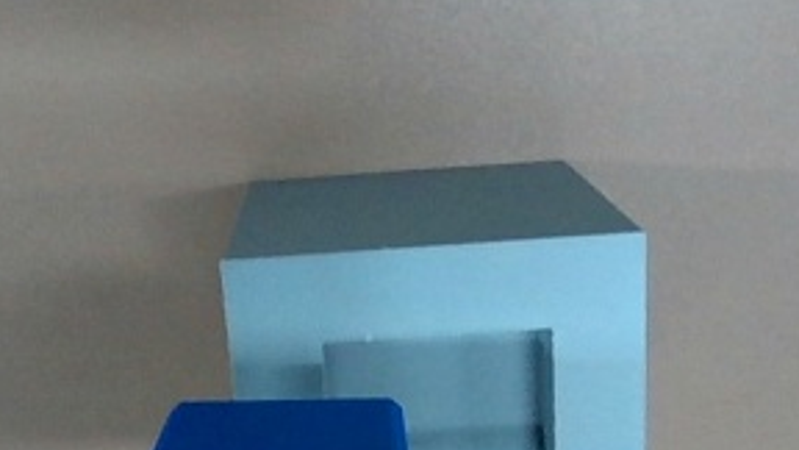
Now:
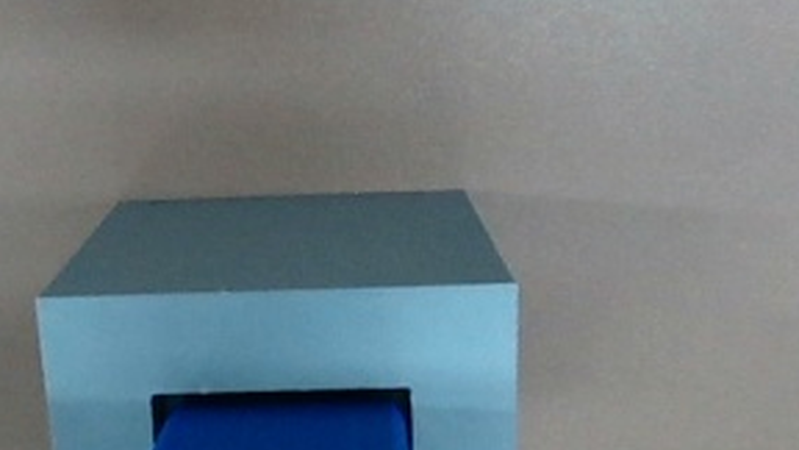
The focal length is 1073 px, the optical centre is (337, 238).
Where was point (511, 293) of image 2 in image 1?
[640, 242]
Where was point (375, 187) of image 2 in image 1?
[482, 161]
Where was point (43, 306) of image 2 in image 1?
[226, 268]
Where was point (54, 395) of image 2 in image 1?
[235, 351]
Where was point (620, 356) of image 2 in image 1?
[708, 309]
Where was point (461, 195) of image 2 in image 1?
[563, 165]
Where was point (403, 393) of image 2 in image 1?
[547, 334]
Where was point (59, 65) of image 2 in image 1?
[192, 59]
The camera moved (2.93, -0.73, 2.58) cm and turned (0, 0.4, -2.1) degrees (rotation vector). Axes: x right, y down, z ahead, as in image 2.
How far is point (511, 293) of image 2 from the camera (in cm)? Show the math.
In image 1: (640, 242)
Lens distortion: small
With the camera's turn undone = (640, 242) rotated by (0, -0.4, 2.1) degrees = (632, 253)
Disparity in x = 632 - 511 = 121 px
Pixels from centre = 632 - 337 = 295 px
Depth = (focal length · move right - pixels from centre · move ahead) / disparity = (1073 · 2.93 - 295 · 2.58) / 121 = (3143.89 - 761.1) / 121 = 2382.79 / 121 = 19.7 cm
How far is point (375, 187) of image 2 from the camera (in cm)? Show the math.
In image 1: (482, 161)
Lens distortion: small
With the camera's turn undone = (482, 161) rotated by (0, -0.4, 2.1) degrees = (477, 166)
Disparity in x = 477 - 375 = 102 px
Pixels from centre = 477 - 337 = 140 px
Depth = (focal length · move right - pixels from centre · move ahead) / disparity = (1073 · 2.93 - 140 · 2.58) / 102 = (3143.89 - 361.2) / 102 = 2782.69 / 102 = 27.3 cm
